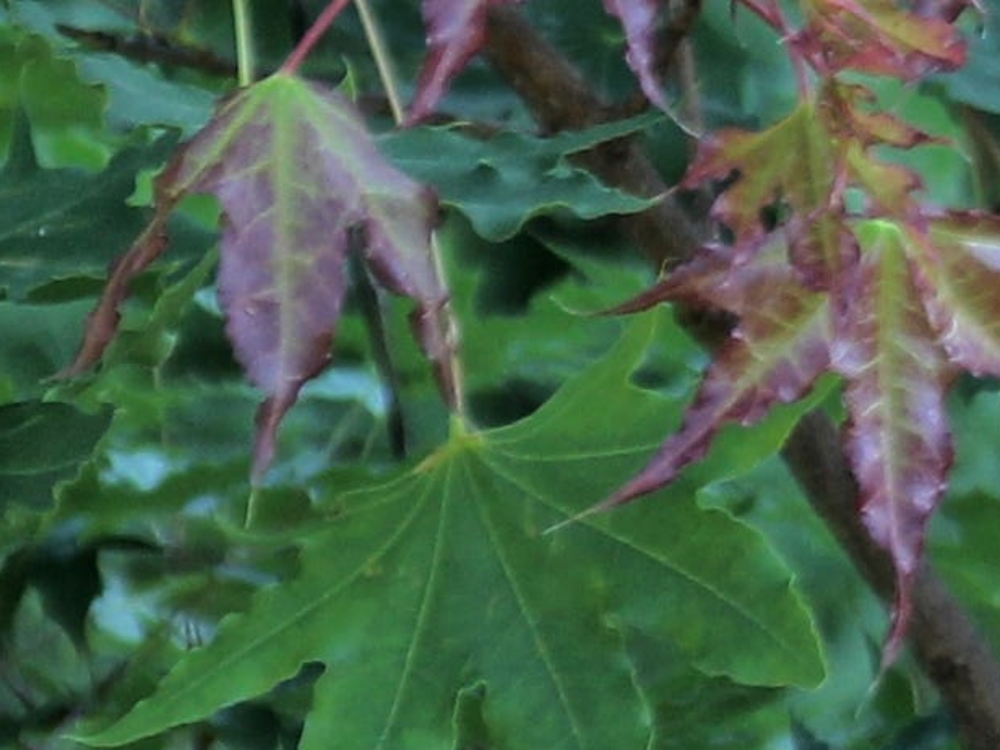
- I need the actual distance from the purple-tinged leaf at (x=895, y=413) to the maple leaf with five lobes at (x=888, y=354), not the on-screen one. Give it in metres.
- Around 0.011m.
